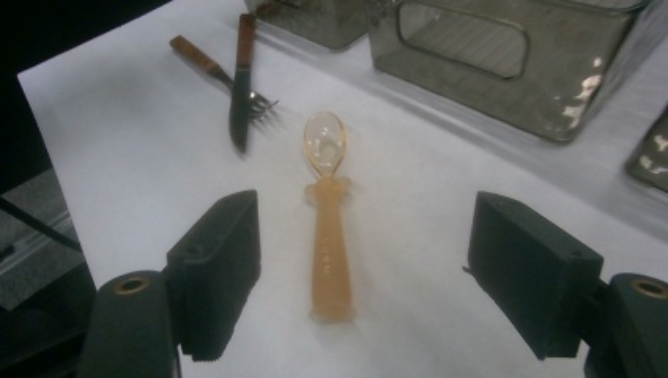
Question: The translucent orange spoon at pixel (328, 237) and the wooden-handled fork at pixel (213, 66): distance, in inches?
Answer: Just about 8.3 inches.

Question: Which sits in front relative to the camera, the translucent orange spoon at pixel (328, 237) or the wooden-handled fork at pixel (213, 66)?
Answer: That's the translucent orange spoon.

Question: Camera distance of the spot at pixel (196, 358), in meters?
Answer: Close to 0.070 meters.

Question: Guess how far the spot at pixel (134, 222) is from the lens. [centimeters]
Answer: The camera is 22.1 centimeters from the spot at pixel (134, 222).

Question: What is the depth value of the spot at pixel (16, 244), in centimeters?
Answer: Looks like 112.9 centimeters.

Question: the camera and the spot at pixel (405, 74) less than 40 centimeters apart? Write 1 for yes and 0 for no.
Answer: 1

